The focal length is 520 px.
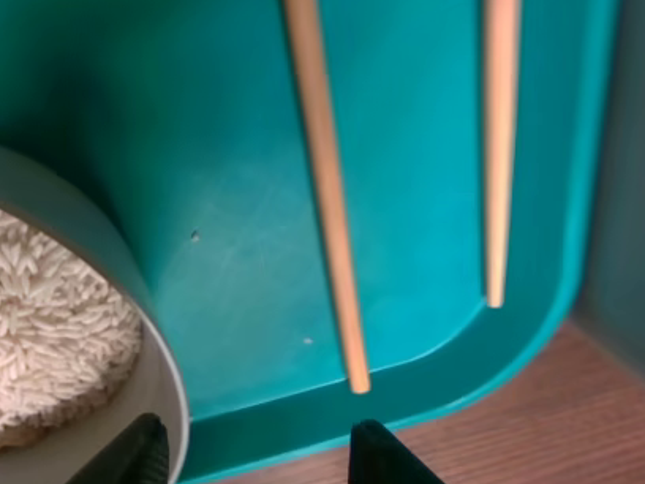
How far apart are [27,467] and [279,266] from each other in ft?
0.308

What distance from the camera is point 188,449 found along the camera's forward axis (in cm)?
16.7

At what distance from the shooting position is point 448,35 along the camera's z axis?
0.417ft

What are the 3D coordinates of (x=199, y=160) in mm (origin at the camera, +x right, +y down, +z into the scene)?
(-31, -20, 127)

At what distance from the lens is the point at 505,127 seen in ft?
0.457

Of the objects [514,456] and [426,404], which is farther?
[514,456]

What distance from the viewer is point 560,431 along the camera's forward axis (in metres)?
0.223

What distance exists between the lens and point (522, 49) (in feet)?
0.430

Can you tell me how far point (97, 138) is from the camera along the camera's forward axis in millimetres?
118

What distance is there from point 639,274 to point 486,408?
0.087m

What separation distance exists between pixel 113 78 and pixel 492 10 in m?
0.088

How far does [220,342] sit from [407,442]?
0.094 metres

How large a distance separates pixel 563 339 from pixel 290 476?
0.377 feet

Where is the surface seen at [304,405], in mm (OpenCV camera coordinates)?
(-7, 56, 173)

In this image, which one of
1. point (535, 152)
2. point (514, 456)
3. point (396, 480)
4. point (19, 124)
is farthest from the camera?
point (514, 456)

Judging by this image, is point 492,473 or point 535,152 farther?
point 492,473

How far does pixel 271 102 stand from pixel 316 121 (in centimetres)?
1.2

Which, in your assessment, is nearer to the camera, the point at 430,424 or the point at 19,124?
the point at 19,124

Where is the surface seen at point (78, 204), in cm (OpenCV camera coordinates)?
(-5.7, -0.9, 11.4)

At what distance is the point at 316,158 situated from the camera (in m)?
0.133

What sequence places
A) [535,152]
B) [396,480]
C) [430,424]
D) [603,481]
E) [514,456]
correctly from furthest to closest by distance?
[603,481], [514,456], [430,424], [535,152], [396,480]

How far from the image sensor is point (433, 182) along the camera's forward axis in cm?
14.6

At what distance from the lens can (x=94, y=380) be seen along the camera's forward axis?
134mm
